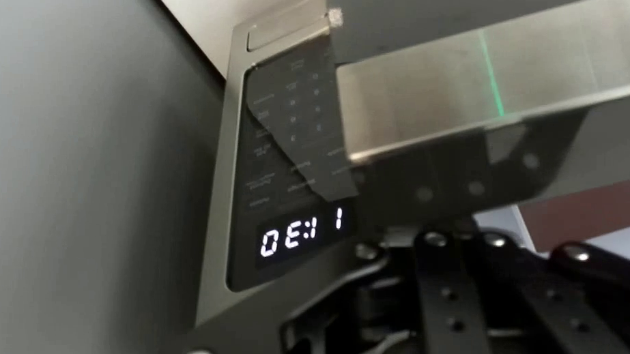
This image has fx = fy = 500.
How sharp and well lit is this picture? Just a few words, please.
Slightly blurry and rather dim
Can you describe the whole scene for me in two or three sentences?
The camera gives an upside-down view of what looks like a microwave, with a dark keypad panel and glowing white clock digits. A shiny metal strip with a thin green line runs across the upper right, next to a plain grey surface on the left. Black gripper parts with screws fill the bottom of the view, and a reddish-brown patch shows at the right edge.
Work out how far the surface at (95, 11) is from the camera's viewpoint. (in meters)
Depth: 0.324 m.
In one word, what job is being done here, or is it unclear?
Unclear
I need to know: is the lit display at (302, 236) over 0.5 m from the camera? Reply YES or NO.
NO.
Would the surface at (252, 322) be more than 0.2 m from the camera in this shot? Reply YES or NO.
NO.
